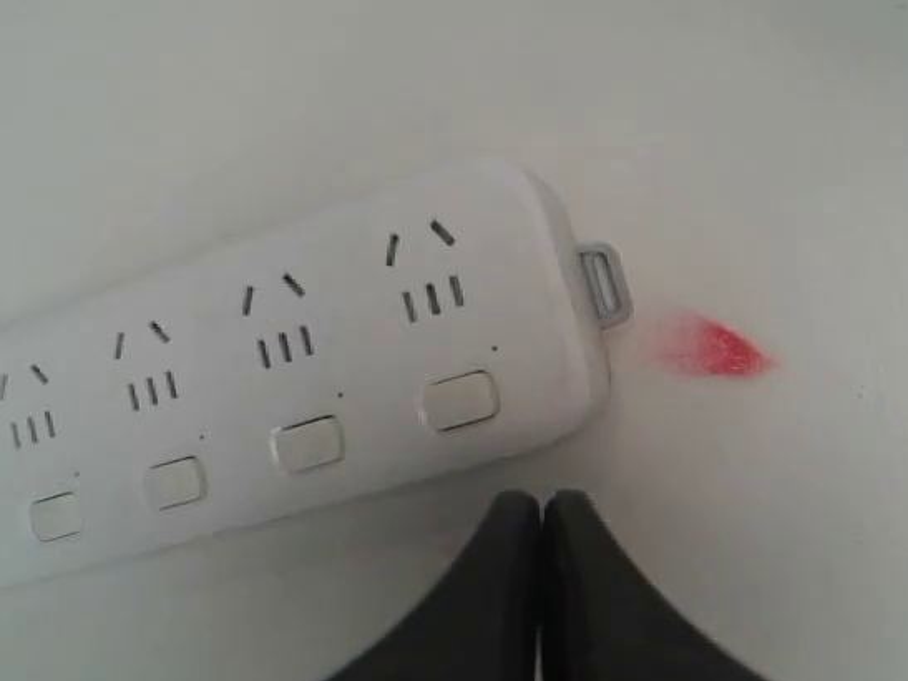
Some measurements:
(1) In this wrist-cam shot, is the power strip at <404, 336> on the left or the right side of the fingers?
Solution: Left
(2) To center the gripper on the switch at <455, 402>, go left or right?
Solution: Left
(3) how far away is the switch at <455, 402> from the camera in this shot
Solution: Approx. 192mm
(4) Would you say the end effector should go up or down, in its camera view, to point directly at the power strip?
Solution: Up
